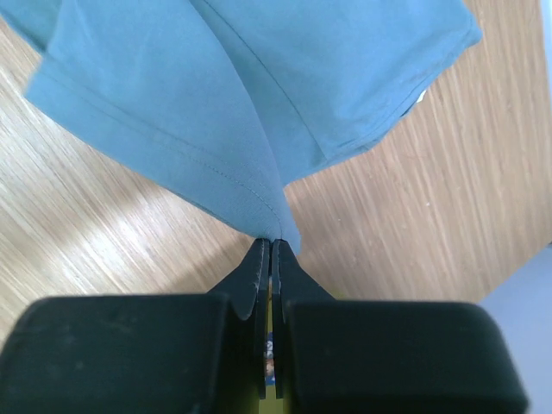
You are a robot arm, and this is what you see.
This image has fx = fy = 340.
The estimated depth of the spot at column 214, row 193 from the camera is 207 millimetres.
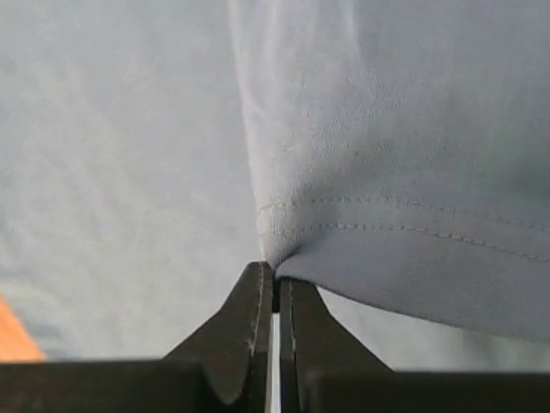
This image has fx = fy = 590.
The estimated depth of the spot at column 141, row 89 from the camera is 276 millimetres.
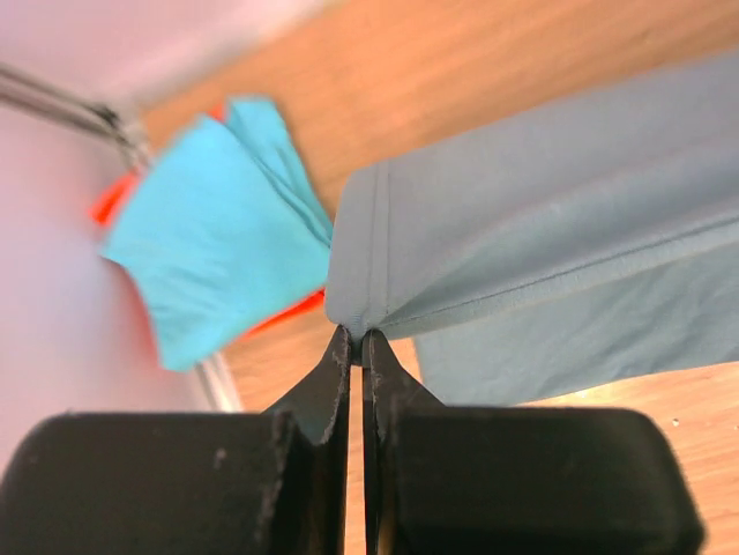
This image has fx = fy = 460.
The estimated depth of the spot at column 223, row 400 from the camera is 489 millimetres.
